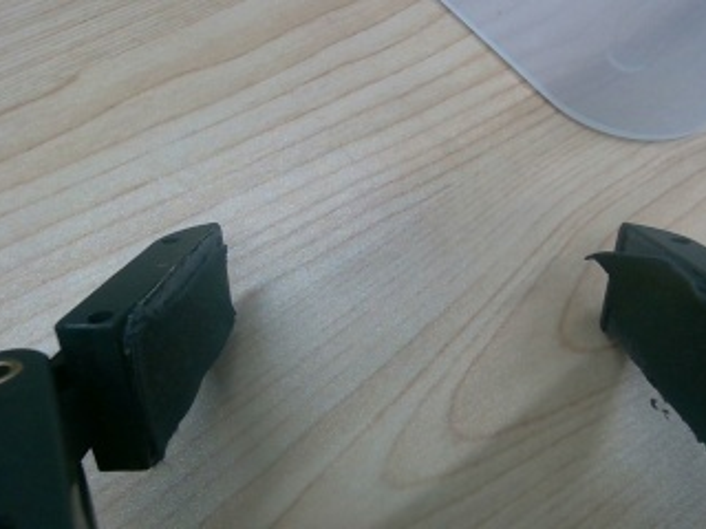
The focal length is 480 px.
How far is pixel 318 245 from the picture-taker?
11.1cm

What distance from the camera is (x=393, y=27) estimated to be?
0.138 m

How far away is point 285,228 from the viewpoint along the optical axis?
0.113m

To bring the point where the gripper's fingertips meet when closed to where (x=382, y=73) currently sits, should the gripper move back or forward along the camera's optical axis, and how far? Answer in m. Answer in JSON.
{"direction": "forward", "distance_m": 0.021}

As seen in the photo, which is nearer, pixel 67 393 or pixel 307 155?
pixel 67 393

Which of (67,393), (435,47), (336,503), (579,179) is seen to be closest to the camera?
(67,393)

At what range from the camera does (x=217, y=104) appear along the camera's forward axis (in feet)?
0.424

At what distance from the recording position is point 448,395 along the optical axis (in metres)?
0.095

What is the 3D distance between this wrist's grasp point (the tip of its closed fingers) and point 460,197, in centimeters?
2.0

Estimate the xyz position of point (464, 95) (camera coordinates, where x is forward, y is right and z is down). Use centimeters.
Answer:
(12.7, 3.0, -4.5)

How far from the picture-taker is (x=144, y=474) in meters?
0.093

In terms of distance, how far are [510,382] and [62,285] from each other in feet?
0.327

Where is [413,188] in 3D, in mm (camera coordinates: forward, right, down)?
(116, 15, -18)

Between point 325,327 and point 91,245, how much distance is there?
0.192 ft

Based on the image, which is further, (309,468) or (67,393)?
(309,468)

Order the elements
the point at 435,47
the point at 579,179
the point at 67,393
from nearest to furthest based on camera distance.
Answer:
the point at 67,393 < the point at 579,179 < the point at 435,47

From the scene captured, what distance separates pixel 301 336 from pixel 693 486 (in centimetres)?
8.2

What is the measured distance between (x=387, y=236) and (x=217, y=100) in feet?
0.200

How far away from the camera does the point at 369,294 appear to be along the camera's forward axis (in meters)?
0.105

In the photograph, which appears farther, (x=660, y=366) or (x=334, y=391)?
(x=334, y=391)

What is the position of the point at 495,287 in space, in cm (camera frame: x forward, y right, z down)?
(10.4, 3.1, 0.5)

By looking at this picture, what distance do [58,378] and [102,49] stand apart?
11.1cm

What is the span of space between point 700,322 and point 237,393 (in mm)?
83

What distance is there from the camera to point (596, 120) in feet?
0.395

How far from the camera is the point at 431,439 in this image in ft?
0.302

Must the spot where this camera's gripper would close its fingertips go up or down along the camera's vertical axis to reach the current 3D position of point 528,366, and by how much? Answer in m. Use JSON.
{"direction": "down", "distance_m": 0.019}

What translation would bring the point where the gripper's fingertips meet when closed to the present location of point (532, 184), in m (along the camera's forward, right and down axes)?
(0.004, 0.027, -0.022)
